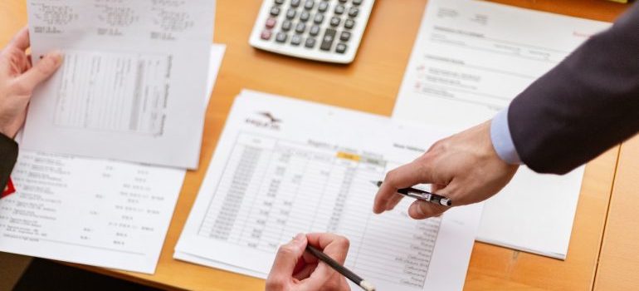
Between the point at (334, 249) and the black ballpoint pen at (421, 195), how far is it? No need to be exact.
8 cm
how far the point at (496, 33) from the point at (140, 6)
No need to be exact.
33 cm
From this vantage point, how far off is the point at (496, 33)? No need to be exact.
99 cm
